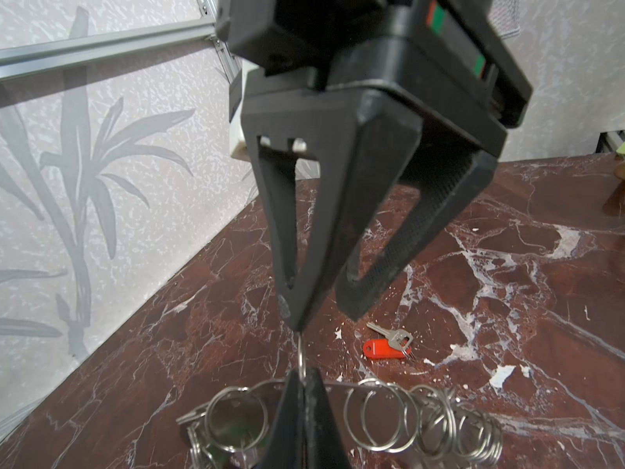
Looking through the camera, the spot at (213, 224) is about 27 in away.
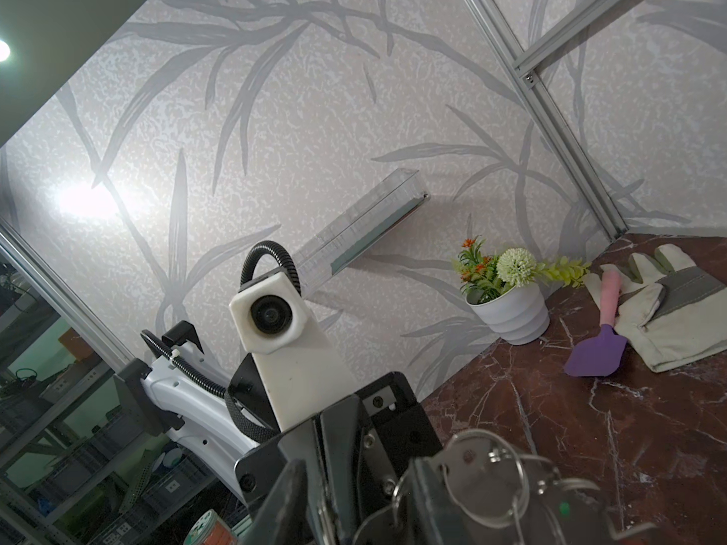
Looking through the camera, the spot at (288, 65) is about 27 in away.
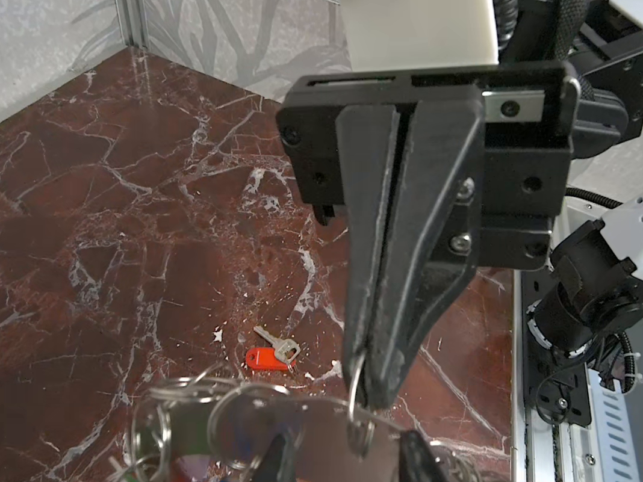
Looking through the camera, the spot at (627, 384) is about 18 in away.
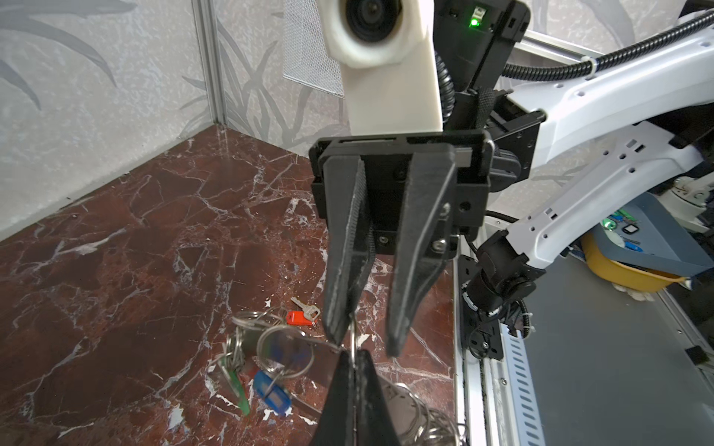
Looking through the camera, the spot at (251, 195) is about 22 in away.
